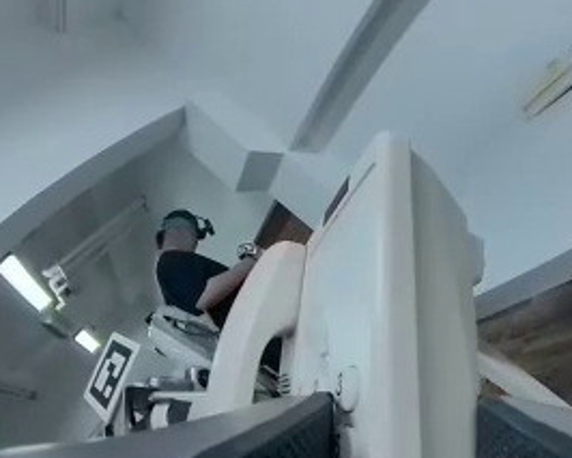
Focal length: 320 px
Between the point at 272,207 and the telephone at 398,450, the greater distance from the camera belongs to the point at 272,207.
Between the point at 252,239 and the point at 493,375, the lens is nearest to the point at 493,375.
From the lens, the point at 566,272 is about 0.32 metres away.
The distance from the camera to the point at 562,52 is 0.83 metres.
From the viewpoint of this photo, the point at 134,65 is 2.02 metres away.
